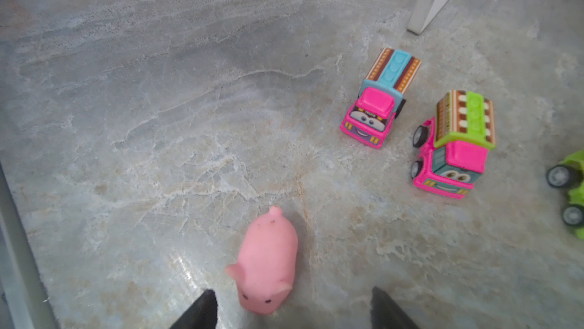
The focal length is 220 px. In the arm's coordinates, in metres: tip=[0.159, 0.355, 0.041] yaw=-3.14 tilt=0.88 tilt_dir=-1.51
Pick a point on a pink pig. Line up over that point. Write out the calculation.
Pink pig: pixel (262, 273)
Spot straight below the gripper: (295, 296)
Gap right in the image ≈ -0.014 m
Gap up in the image ≈ 0.011 m
Image right, in the arm's axes = (cos(yaw), sin(yaw)) = (cos(-3.14), sin(-3.14)) = (-1.000, -0.002)
Image up, in the arm's axes = (-sin(yaw), cos(yaw)) = (0.002, -1.000)
Move = gap right * image right + gap up * image up = -0.014 * (-1.000, -0.002) + 0.011 * (0.002, -1.000) = (0.014, -0.011) m
Target = tip + move = (0.159, 0.355) + (0.014, -0.011) = (0.173, 0.344) m
Length of the move = sqrt(0.014^2 + (-0.011)^2) = 0.018 m
Lined up before the move (within 0.02 m)? 0.018 < 0.02, so yes
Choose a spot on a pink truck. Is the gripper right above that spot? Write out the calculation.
Pink truck: pixel (369, 118)
Spot straight below the gripper: (295, 296)
Gap right in the image ≈ 0.047 m
Gap up in the image ≈ 0.093 m
Image right, in the arm's axes = (cos(yaw), sin(yaw)) = (cos(-3.14), sin(-3.14)) = (-1.000, -0.002)
Image up, in the arm's axes = (-sin(yaw), cos(yaw)) = (0.002, -1.000)
Move = gap right * image right + gap up * image up = 0.047 * (-1.000, -0.002) + 0.093 * (0.002, -1.000) = (-0.047, -0.093) m
Target = tip + move = (0.159, 0.355) + (-0.047, -0.093) = (0.112, 0.262) m
Length of the move = sqrt((-0.047)^2 + (-0.093)^2) = 0.104 m
Lined up (within 0.02 m)? 0.104 >= 0.02, so no
